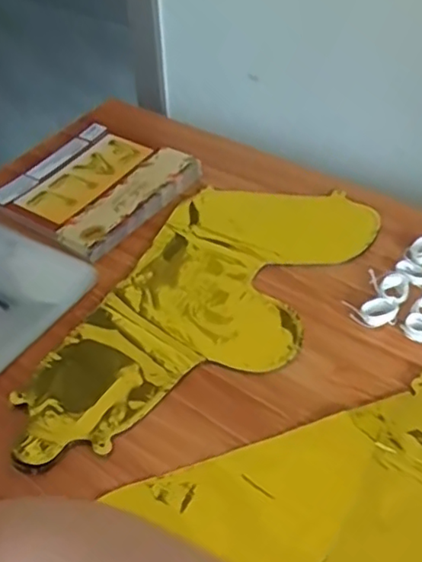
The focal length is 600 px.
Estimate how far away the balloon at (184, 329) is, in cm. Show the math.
Edges: (282, 194), (36, 471)
True size ≈ 35.2 cm
Apparent size = √((282 − 36)² + (471 − 194)²) = 370 px
Distance from the camera = focal length × true size / apparent size = 600 × 35.2 / 370 = 57.1 cm
